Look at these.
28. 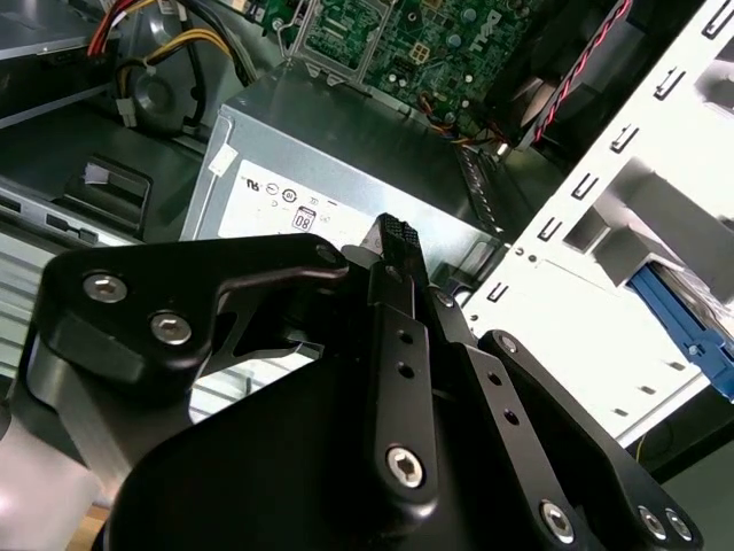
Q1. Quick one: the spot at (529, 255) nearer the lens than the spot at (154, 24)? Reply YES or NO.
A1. YES

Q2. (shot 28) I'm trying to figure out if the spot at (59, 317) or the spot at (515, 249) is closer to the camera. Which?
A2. spot at (59, 317)

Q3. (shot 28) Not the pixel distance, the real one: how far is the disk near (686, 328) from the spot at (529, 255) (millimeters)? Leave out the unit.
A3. 172

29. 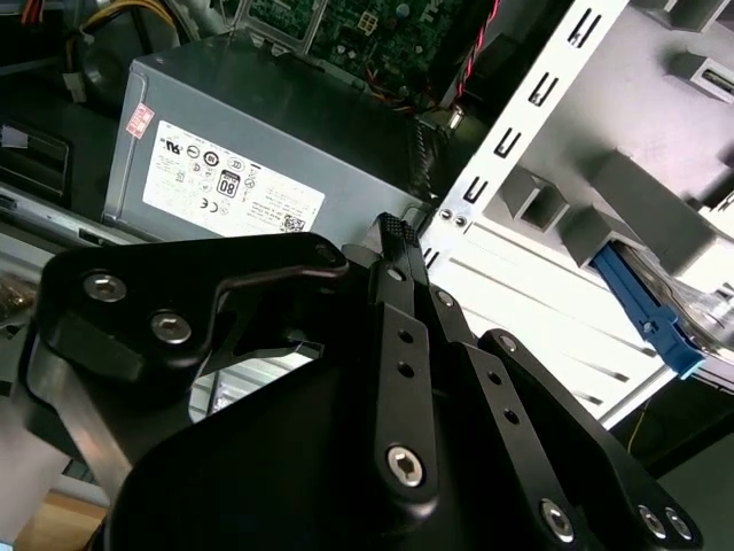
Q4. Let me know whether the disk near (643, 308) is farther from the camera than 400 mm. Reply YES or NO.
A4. NO

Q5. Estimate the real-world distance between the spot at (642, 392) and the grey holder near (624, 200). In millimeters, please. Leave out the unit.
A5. 273

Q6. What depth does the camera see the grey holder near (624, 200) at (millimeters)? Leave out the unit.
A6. 307

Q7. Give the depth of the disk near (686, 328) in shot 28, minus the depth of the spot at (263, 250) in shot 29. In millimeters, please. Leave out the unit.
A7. 191

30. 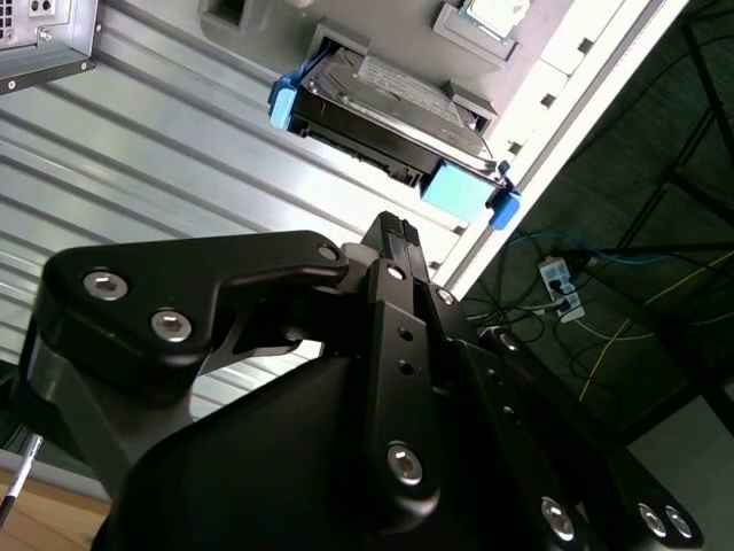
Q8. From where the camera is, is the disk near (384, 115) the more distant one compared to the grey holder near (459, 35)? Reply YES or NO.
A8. NO

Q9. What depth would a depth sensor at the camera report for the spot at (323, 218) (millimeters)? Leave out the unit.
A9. 390

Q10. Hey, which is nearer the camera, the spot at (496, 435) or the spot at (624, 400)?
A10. spot at (496, 435)

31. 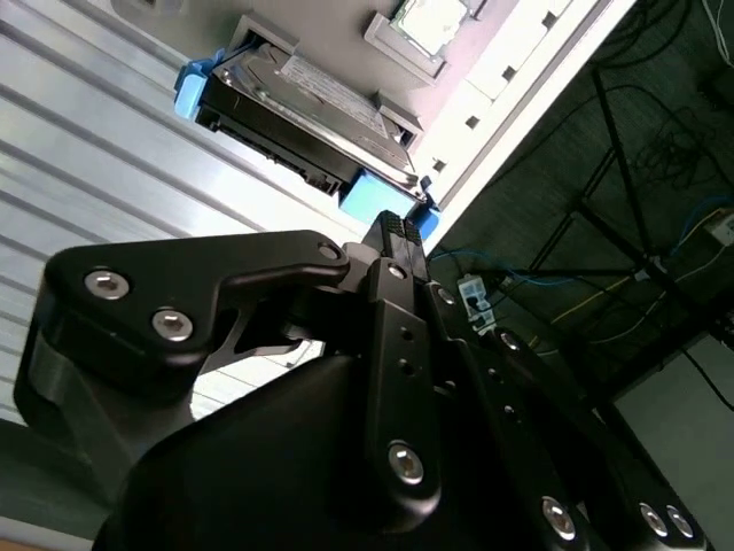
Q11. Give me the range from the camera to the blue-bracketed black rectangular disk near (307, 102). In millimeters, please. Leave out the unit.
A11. 198

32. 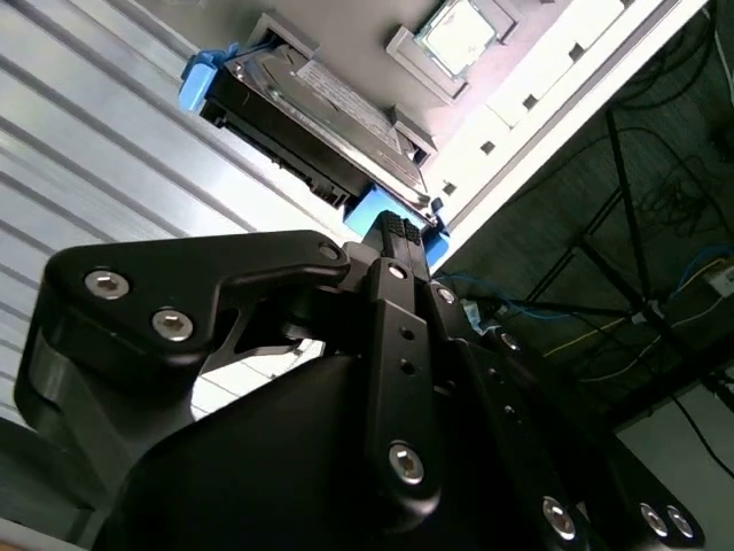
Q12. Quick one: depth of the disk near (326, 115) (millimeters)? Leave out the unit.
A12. 186

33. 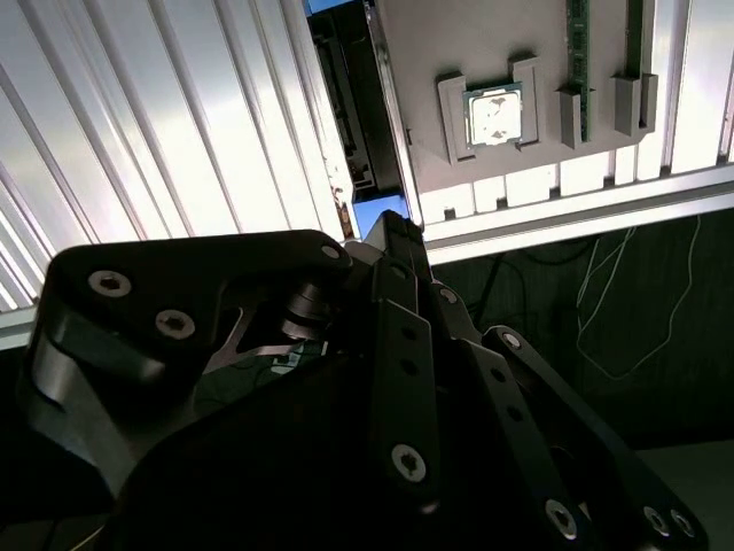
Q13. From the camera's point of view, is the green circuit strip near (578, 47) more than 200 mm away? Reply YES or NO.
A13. YES

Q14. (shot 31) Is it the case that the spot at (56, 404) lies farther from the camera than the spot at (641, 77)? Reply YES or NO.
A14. NO

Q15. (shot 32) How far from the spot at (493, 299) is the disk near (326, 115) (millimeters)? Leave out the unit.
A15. 1247

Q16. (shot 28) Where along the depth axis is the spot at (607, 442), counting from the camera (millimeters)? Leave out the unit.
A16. 93

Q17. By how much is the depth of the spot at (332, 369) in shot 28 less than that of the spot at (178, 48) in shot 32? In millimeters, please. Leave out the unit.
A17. 204

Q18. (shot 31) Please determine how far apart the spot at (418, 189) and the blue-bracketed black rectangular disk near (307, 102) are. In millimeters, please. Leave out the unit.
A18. 61

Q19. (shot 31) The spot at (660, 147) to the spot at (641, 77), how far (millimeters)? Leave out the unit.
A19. 205

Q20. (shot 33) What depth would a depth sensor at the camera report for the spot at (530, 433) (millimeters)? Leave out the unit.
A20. 81

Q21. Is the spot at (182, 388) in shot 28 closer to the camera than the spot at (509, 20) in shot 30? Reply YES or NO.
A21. YES

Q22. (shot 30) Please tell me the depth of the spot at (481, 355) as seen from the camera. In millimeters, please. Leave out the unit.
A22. 101

